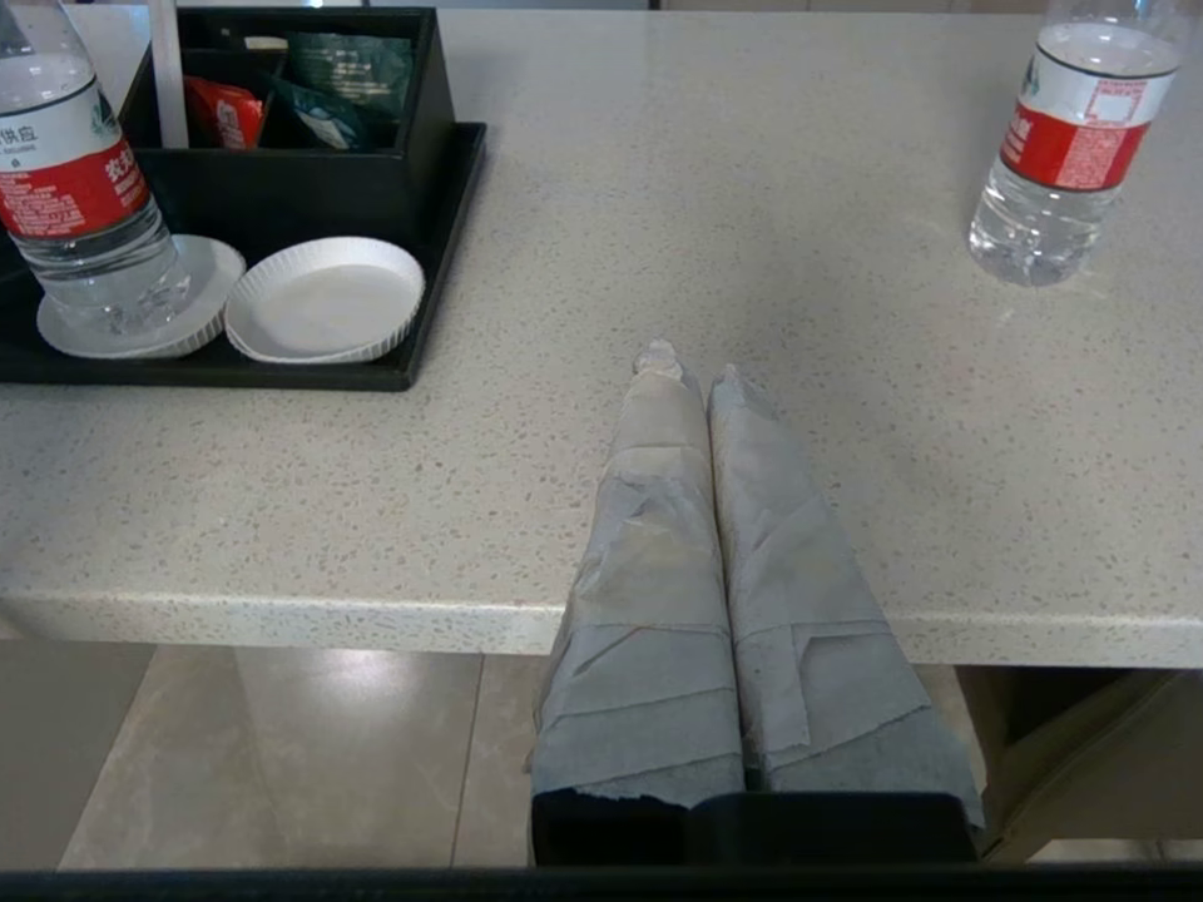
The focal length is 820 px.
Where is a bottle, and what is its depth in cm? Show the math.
Position in the image: (1112, 41)
Edges: (1016, 109), (1134, 152)
Size in pixels = sqrt((1134 - 1016)**2 + (152 - 109)**2) = 126 px
Real size ~ 5.9 cm
Depth = focal length * real size / size in pixels = 820 * 5.9 / 126 = 38.4 cm
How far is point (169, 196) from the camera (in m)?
0.446
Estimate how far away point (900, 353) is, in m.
0.391
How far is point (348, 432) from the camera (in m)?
0.375
